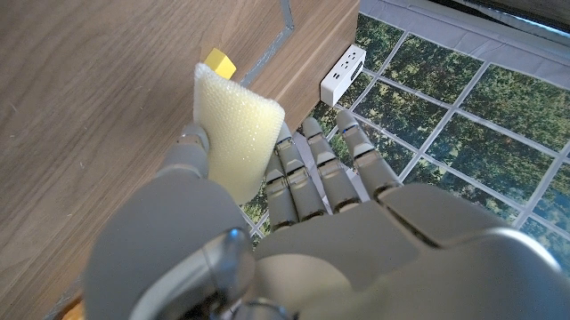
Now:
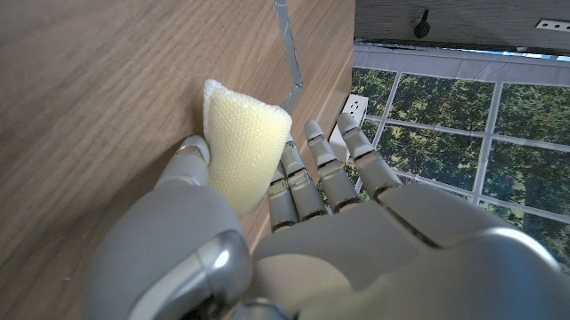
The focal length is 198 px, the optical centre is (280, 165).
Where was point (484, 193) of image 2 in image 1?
[426, 152]
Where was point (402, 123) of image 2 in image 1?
[391, 82]
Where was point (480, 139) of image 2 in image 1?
[446, 110]
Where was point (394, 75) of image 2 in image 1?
[401, 33]
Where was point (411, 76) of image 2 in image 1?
[415, 37]
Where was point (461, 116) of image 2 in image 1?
[441, 87]
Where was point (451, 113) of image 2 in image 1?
[434, 82]
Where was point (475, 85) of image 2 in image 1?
[466, 60]
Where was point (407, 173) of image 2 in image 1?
[377, 126]
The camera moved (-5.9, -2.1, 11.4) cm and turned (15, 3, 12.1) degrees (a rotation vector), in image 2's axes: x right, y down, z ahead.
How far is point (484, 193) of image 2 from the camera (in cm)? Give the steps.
In image 1: (426, 152)
Lens distortion: small
Without the rotation = (426, 152) rotated by (-15, -3, -12.1) degrees = (410, 175)
Parallax in x = 410 − 484 = -74 px
Pixels from centre = 410 − 280 = 130 px
Depth = (focal length × move right − pixels from centre × move ahead) ÷ parallax = (198 × (-5.9) − 130 × 11.4) ÷ (-74) = (-1168.2 − 1482) ÷ (-74) = -2650.2 ÷ (-74) = 35.8 cm
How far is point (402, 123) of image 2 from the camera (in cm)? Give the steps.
In image 1: (391, 82)
Lens distortion: small, but non-square pixels can throw off triangulation
Estimated depth ≈ 48.2 cm
